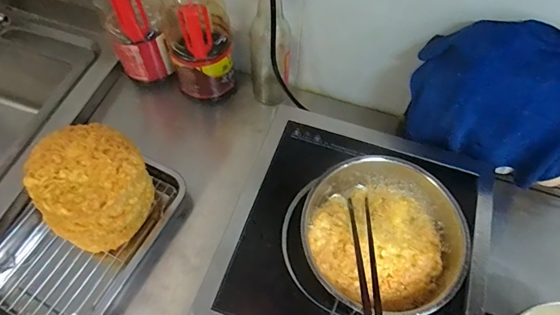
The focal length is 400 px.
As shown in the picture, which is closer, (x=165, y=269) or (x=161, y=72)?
(x=165, y=269)

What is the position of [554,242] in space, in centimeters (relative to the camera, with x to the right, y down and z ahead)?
(47.8, 14.8, 68.7)

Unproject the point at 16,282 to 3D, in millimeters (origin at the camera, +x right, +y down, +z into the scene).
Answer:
(-392, 185, 604)

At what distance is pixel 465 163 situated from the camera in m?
0.602

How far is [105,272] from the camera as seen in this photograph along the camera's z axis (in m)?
0.615

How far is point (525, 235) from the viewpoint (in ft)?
2.325

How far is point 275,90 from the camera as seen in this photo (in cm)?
78.6

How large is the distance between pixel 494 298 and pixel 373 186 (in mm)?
264

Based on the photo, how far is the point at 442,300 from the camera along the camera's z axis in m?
0.406

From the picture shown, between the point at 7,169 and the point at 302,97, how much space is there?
53.9cm

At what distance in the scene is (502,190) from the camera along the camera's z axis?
74.5cm

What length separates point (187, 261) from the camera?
62.8 centimetres

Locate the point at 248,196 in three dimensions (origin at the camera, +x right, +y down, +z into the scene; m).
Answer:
(-0.044, 0.056, 0.570)

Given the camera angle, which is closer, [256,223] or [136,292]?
[256,223]

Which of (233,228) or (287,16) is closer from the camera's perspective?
(233,228)

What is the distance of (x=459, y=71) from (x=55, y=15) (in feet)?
2.880

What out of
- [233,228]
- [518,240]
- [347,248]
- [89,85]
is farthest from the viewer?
[89,85]

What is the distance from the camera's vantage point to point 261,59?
72.6cm

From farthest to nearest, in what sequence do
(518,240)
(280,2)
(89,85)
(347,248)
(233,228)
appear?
(89,85) → (518,240) → (280,2) → (233,228) → (347,248)

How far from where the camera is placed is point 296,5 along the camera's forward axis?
62.7 cm

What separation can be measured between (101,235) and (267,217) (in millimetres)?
241

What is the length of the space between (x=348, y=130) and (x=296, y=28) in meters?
0.193

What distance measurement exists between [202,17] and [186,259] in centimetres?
38.5
